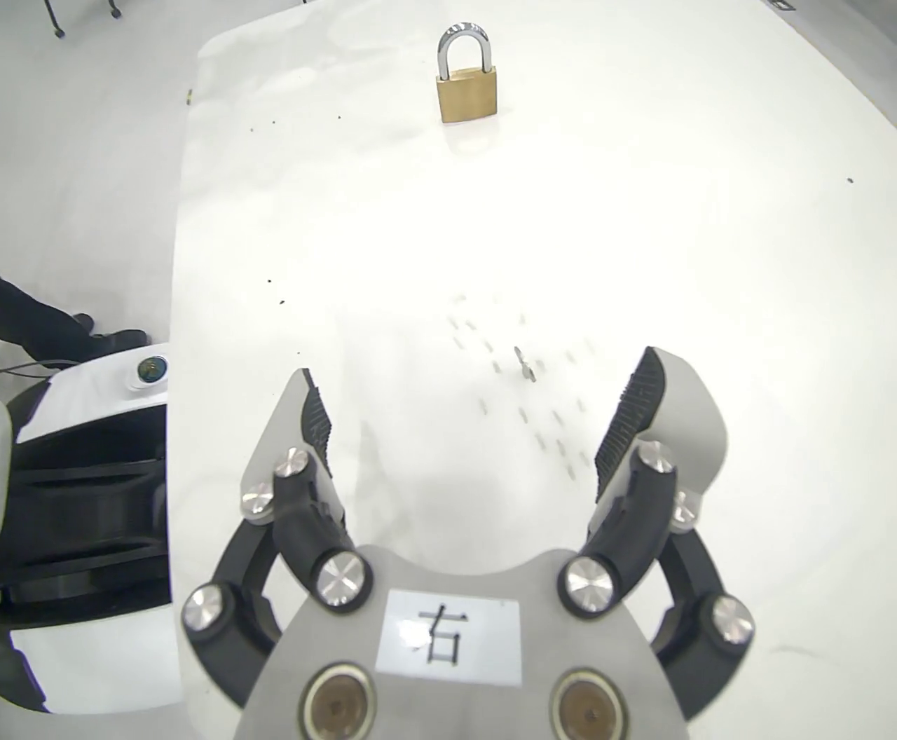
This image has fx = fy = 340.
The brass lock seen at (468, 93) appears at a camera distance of 24.5 cm.
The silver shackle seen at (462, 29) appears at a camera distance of 21.5 cm.
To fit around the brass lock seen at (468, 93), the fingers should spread 4.1 cm.
